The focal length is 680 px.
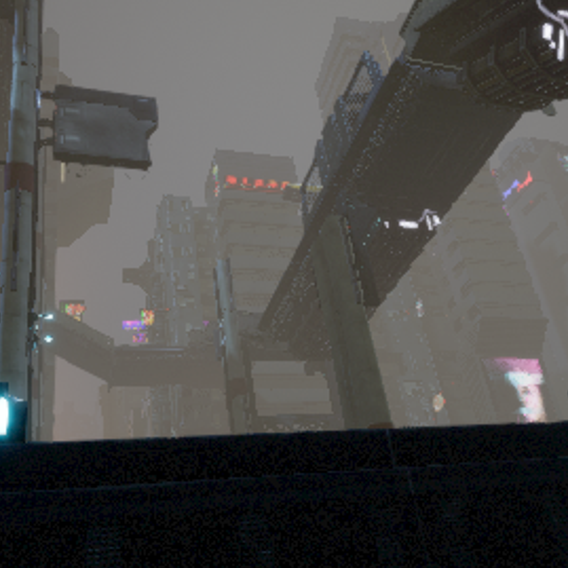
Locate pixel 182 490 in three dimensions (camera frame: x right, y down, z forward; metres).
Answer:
(-0.62, 1.31, 4.19)

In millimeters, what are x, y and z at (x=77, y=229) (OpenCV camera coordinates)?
(-24057, -6086, 82083)

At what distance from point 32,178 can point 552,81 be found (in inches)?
616

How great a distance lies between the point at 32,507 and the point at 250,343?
39.0 m

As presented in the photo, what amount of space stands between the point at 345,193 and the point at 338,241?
309 cm

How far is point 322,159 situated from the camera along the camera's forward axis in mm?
29484

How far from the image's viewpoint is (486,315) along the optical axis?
7393 centimetres

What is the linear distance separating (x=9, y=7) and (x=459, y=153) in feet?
57.7

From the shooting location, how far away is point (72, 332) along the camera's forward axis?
5507cm

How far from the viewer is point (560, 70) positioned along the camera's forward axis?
18457mm

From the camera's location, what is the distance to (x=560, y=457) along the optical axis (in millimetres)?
5161

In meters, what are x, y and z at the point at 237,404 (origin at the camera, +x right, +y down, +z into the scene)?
(-2.40, 6.70, 36.65)

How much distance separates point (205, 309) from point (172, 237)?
8370 millimetres

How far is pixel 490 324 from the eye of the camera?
7413cm

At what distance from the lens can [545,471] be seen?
16.5ft

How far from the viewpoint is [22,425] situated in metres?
4.31

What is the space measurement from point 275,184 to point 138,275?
60.4 ft

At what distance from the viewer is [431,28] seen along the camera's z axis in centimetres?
2127
